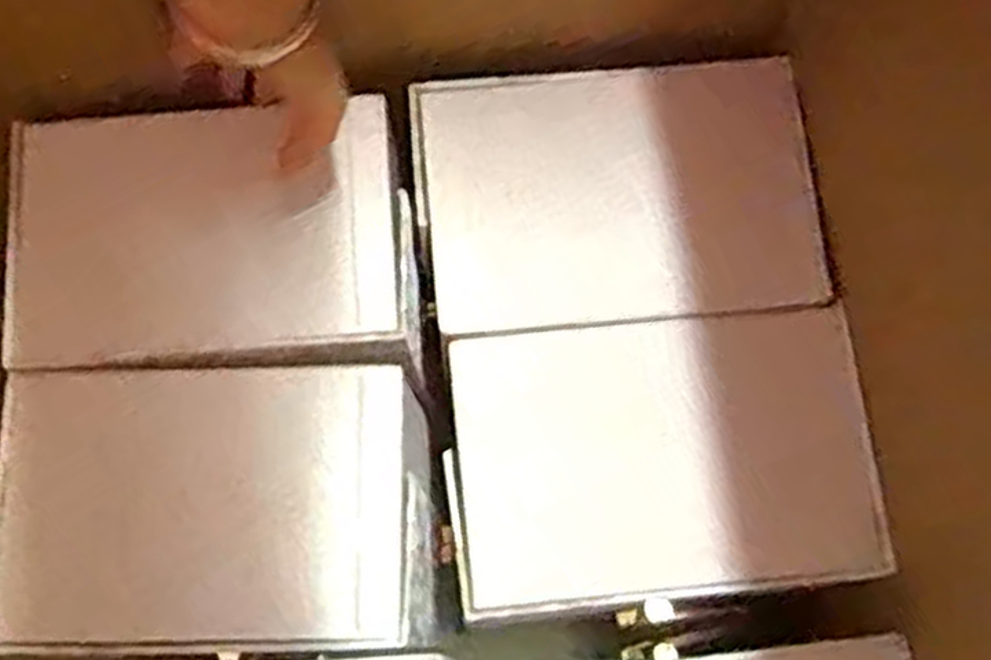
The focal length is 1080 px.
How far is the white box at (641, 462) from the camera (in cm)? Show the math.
Opposite edges: (448, 482), (871, 436)
True span ≈ 20.7 cm
Apparent span = √((871 - 448)² + (482 - 436)²) = 425 px
Depth = focal length × true span / apparent span = 1080 × 20.7 / 425 = 52.6 cm
